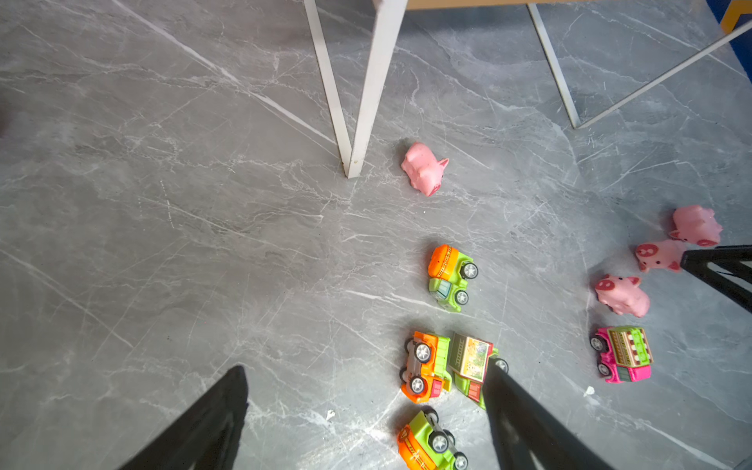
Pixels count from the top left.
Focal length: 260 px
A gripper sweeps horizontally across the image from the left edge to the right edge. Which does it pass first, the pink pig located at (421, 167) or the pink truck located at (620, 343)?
the pink pig
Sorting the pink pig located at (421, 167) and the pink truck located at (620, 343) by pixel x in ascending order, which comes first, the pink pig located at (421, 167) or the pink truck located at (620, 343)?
the pink pig
